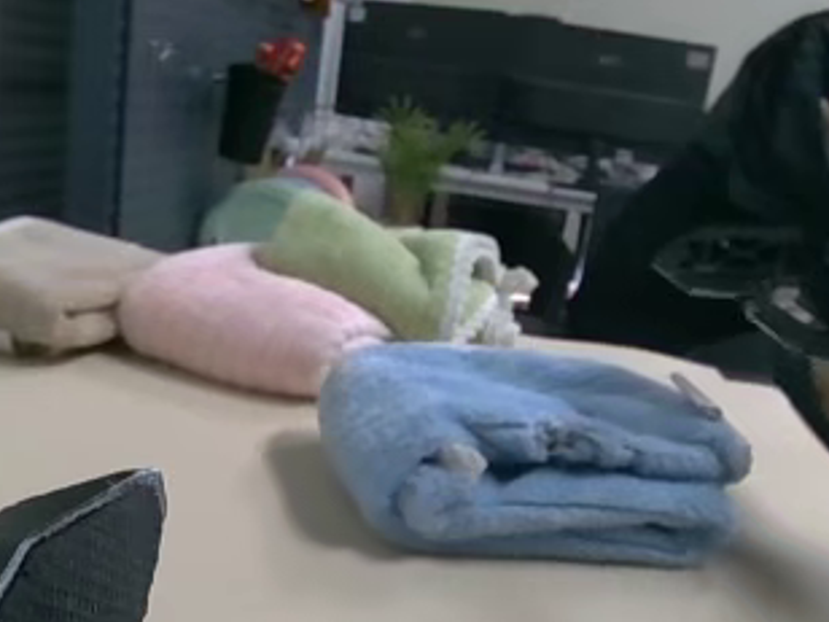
length (the light blue terry towel) = 0.158 m
distance from camera to the light blue terry towel = 0.361 m
